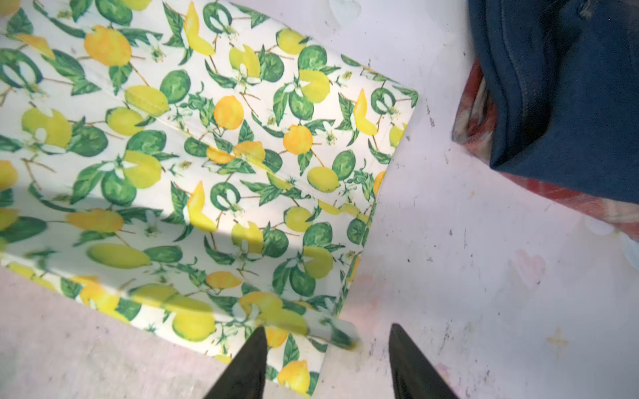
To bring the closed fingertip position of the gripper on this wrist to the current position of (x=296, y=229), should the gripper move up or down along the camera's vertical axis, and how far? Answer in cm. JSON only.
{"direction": "up", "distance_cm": 3.4}

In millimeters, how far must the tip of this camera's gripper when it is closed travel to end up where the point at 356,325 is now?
95

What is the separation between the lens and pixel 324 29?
0.708ft

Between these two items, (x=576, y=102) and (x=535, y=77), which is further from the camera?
(x=535, y=77)

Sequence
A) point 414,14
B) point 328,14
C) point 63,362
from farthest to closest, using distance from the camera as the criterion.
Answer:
point 414,14 > point 328,14 > point 63,362

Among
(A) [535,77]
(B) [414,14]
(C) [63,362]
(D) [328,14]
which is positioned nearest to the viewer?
(C) [63,362]

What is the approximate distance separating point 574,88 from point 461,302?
17.2 centimetres

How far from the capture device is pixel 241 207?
169mm

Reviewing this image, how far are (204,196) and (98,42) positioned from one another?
131mm

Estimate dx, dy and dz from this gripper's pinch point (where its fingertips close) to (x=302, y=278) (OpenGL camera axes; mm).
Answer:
(-16, 0, -77)

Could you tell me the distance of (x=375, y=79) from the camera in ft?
0.608

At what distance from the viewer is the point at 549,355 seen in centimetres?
20.7

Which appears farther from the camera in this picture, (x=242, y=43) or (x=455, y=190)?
(x=455, y=190)

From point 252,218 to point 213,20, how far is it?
0.472ft

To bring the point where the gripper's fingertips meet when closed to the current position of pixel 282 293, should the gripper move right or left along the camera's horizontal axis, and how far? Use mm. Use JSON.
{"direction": "left", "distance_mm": 30}

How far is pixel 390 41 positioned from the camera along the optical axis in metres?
0.229

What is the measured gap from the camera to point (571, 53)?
0.553ft

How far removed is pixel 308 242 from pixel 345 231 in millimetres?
33

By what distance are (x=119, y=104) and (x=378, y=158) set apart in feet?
0.654

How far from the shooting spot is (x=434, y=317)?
192 millimetres

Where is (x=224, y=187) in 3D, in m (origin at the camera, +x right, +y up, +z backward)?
(-0.075, 0.014, -0.168)

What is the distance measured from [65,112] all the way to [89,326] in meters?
0.137

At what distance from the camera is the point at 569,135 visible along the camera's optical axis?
160 millimetres

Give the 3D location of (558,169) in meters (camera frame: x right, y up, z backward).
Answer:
(0.183, 0.029, -0.176)

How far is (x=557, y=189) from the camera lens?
20.8 centimetres

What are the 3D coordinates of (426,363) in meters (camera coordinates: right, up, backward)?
(0.031, -0.045, -0.069)

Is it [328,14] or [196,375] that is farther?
[328,14]
